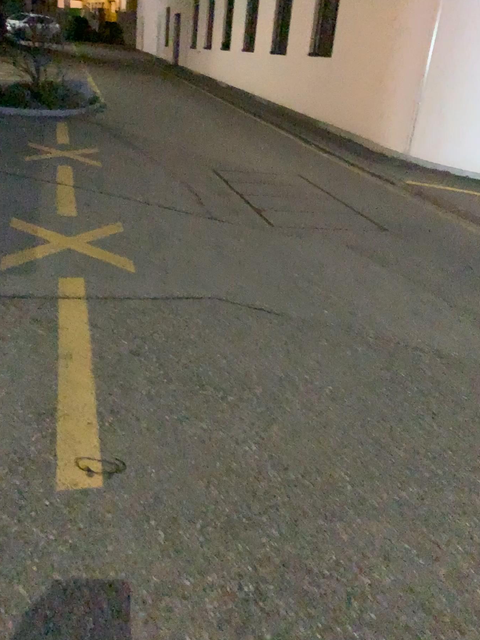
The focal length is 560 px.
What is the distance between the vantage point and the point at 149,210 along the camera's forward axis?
479 cm

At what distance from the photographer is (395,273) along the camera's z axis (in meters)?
4.29

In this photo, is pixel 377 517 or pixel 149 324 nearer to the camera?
pixel 377 517

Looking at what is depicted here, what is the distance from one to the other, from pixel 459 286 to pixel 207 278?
195 cm

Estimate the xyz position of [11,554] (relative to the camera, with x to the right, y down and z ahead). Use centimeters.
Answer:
(-65, 67, 163)

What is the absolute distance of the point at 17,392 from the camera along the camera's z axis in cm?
231

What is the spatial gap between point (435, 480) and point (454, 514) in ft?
0.57

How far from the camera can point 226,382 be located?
2.61 m

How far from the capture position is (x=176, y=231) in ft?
14.5

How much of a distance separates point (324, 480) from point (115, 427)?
2.70 feet

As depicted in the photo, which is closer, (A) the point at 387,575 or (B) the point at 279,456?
(A) the point at 387,575

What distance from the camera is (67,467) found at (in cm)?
196

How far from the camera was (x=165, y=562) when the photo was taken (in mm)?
1674

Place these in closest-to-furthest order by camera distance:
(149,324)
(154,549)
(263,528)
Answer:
1. (154,549)
2. (263,528)
3. (149,324)

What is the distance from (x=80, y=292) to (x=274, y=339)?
1143mm

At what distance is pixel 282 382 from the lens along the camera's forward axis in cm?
268

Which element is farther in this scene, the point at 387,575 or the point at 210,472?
the point at 210,472

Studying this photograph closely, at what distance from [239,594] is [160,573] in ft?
0.77

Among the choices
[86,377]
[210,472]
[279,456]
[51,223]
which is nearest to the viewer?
[210,472]

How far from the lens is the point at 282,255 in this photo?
4.27 meters

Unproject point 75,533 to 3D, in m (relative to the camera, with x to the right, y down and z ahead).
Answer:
(-0.50, 0.65, 1.72)

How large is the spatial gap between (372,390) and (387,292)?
136 cm

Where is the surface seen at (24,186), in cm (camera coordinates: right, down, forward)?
(-188, -117, 491)
